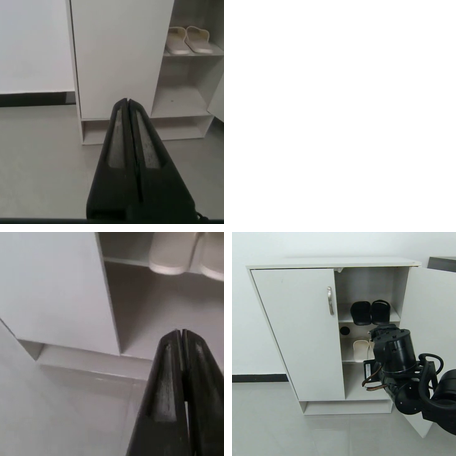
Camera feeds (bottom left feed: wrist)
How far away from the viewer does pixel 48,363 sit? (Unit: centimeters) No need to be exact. approximately 91 cm
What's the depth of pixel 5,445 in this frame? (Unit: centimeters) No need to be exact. approximately 81 cm
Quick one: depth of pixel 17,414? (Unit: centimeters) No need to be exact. approximately 84 cm
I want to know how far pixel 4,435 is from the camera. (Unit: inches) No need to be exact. approximately 32 in
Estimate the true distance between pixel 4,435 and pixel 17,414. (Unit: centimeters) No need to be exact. approximately 7 cm
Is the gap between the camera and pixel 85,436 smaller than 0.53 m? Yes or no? no
